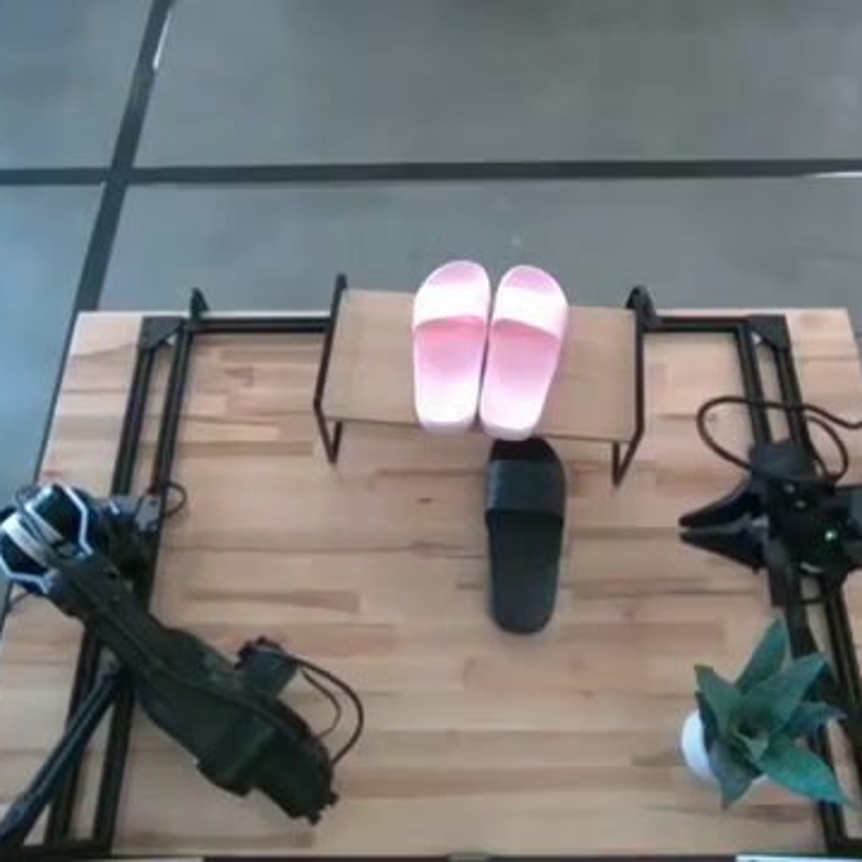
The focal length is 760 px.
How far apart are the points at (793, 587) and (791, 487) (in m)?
0.087
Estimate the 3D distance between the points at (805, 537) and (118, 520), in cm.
76.8
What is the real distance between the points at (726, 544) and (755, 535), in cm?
3.4
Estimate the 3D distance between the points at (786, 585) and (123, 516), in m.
0.750
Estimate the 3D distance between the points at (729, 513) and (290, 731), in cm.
47.0
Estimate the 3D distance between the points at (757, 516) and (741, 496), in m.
0.030
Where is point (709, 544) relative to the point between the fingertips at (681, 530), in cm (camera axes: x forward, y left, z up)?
-2.6, -2.0, -1.1
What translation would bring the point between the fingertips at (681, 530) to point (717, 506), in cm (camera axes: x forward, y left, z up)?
-0.5, -3.5, 2.5
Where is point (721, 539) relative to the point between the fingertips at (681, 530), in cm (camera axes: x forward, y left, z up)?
-3.5, -2.9, -0.5
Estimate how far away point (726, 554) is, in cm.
74.3
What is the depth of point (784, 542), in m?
0.677
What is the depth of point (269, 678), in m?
0.787
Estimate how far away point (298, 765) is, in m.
0.690
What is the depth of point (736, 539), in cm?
73.4
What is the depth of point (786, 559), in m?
0.659
